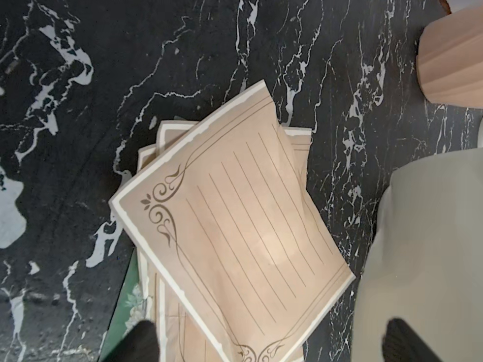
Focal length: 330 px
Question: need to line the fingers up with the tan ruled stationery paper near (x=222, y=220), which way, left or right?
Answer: left

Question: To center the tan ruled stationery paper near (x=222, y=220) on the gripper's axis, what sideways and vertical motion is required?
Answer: left: 3.2 centimeters, down: 4.2 centimeters

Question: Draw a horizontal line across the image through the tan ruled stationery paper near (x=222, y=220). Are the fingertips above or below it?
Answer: below

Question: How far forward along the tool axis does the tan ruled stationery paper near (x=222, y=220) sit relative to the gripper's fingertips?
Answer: approximately 10.5 centimeters

